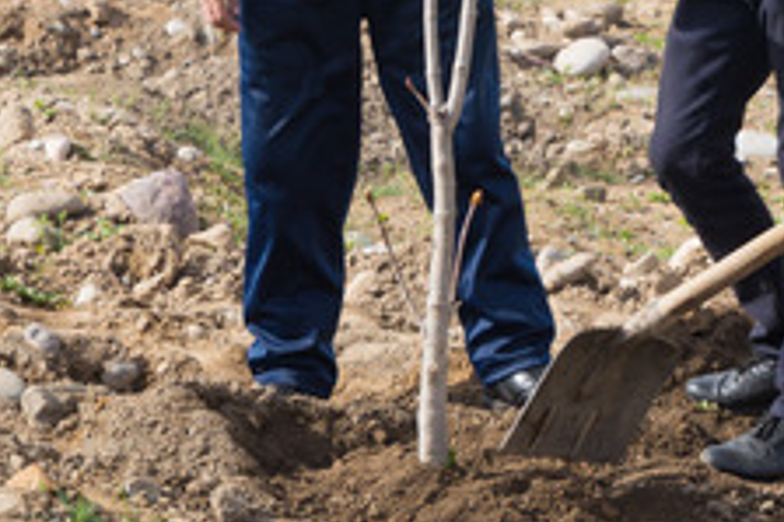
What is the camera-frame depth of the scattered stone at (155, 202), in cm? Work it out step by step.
Opposite edges: (112, 202), (195, 202)
Physical size across the line of sight: about 22.9 cm
Size in pixels = 195 - 112 = 83 px
Focal length: about 2300 px
Distance from the camera = focal length * physical size / size in pixels = 2300 * 22.9 / 83 = 634.6 cm
